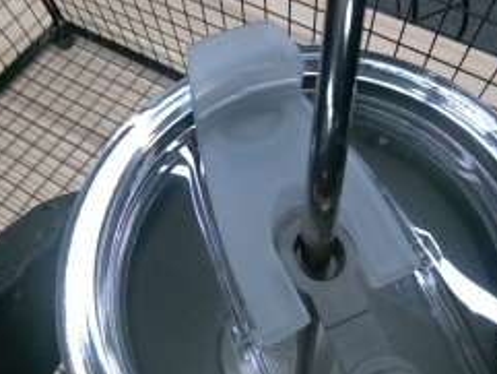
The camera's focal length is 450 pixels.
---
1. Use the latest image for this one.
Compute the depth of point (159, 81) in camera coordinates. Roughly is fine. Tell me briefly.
The camera sees point (159, 81) at a depth of 307 millimetres.
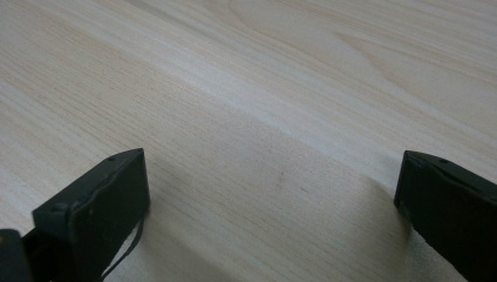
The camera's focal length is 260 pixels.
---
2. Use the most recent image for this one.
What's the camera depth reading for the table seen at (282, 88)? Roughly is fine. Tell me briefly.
The distance between the lens and the table seen at (282, 88) is 122 millimetres.
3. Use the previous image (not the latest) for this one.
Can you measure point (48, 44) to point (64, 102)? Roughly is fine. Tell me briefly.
The Euclidean distance from point (48, 44) to point (64, 102) measures 55 millimetres.
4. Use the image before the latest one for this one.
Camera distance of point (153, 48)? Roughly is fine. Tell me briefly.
Seen from the camera, point (153, 48) lies at a depth of 316 millimetres.
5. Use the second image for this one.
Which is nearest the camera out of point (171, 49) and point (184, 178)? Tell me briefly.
Of point (171, 49) and point (184, 178), the shallower in depth is point (184, 178).
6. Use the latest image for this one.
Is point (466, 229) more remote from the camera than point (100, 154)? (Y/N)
N.
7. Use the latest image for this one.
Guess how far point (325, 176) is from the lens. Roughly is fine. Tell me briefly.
From where the picture was taken, point (325, 176) is about 102 millimetres away.
